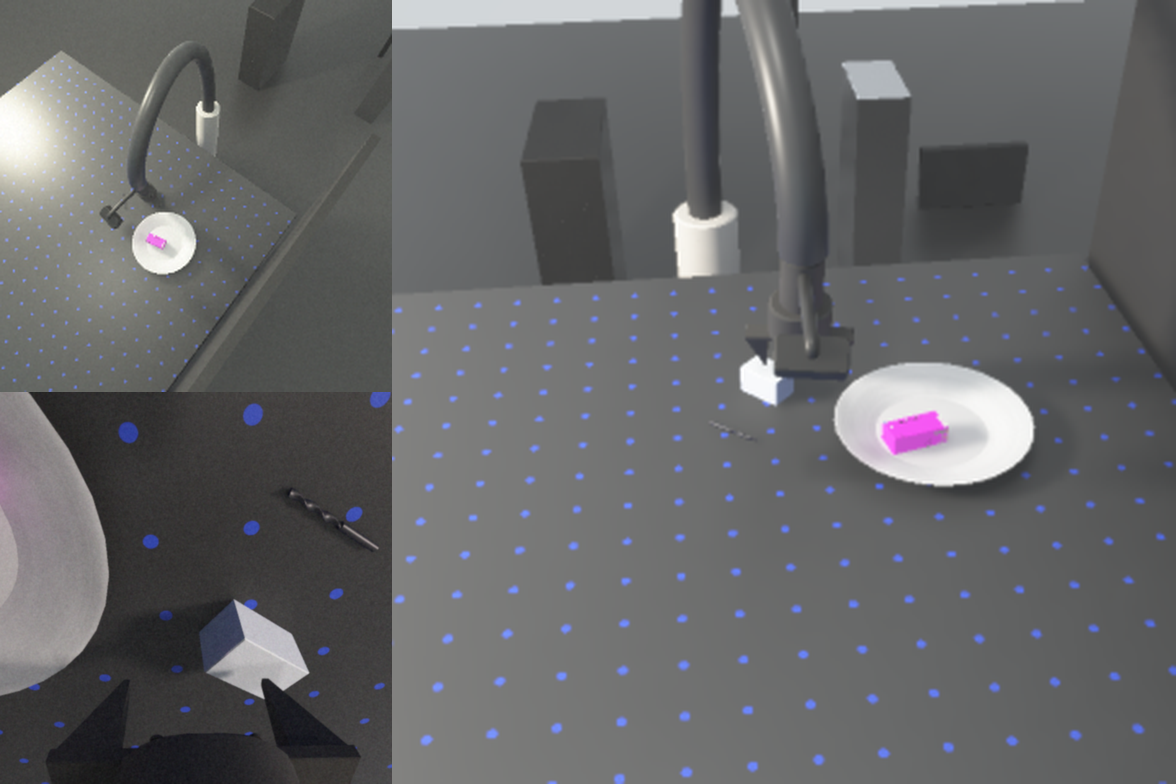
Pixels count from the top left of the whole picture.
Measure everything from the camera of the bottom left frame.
Checking: how far is the block near (250, 650) from my camera right now? Reply in plain English.
Close to 16.4 centimetres.

am i right that the surface at (380, 643) is further from camera than the surface at (269, 532)
yes

The surface at (382, 775) is how far from the camera? Reply in plain English.
35.4 centimetres or so.

From the block near (250, 650), how far is the surface at (380, 643)? Reply in plain English.
About 10.9 centimetres apart.

The surface at (319, 406) further away than the surface at (60, 615)?
no

Which has the lower depth value, the surface at (188, 562) or the surface at (105, 491)? Reply in plain English.
The surface at (105, 491).

how far apart the surface at (382, 775) and the surface at (60, 615)
Reply in plain English.
Roughly 38.0 centimetres.

